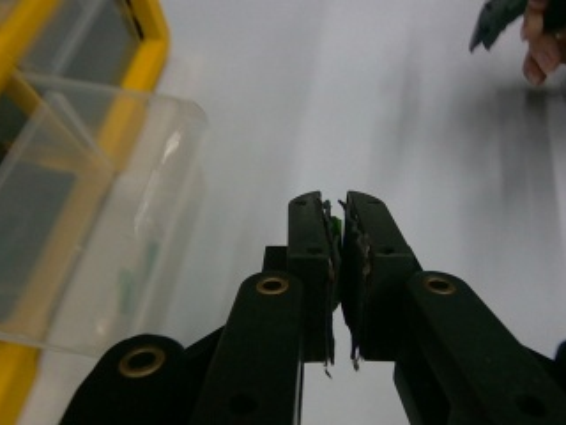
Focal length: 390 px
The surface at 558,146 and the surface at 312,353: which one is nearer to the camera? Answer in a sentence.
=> The surface at 312,353 is closer to the camera.
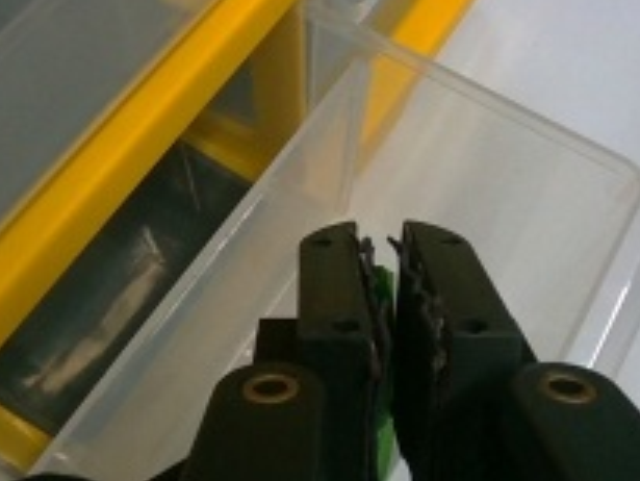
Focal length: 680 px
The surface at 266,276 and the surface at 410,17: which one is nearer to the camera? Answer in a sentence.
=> The surface at 266,276 is closer to the camera.
